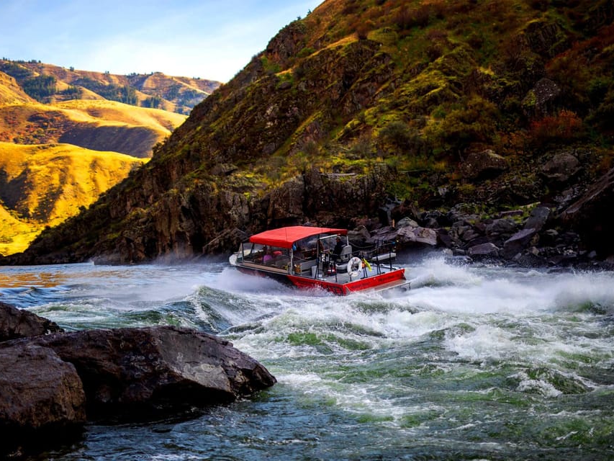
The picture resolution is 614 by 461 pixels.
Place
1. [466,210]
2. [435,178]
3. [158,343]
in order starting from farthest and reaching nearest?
[435,178], [466,210], [158,343]

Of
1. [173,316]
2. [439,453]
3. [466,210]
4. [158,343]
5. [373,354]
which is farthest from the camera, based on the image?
[466,210]

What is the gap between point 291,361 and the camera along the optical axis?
44.6ft

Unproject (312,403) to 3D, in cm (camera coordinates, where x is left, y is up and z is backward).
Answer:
(-10, -335, -1056)

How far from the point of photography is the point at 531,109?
143ft

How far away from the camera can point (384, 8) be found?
72848mm

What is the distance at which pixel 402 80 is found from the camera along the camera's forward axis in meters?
57.6

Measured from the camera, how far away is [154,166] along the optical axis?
77736 millimetres

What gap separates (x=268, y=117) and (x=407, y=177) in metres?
27.1

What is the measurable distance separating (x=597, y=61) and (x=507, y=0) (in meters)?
20.8

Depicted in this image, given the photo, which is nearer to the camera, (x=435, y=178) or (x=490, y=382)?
(x=490, y=382)

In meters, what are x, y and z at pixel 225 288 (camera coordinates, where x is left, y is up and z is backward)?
(3.89, -2.77, -25.92)

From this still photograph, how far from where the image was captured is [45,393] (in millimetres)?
8377

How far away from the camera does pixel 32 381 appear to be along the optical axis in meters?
8.38

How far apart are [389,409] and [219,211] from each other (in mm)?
36720

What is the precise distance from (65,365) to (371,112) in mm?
48349

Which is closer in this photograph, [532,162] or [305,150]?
[532,162]

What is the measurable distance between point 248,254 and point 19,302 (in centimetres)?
1049

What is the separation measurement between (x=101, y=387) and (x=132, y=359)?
714 millimetres

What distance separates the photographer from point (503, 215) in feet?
105

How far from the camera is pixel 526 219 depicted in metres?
30.6

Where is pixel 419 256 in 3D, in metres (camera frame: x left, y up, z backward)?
(-6.18, -1.44, -29.97)

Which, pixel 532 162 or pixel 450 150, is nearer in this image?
pixel 532 162
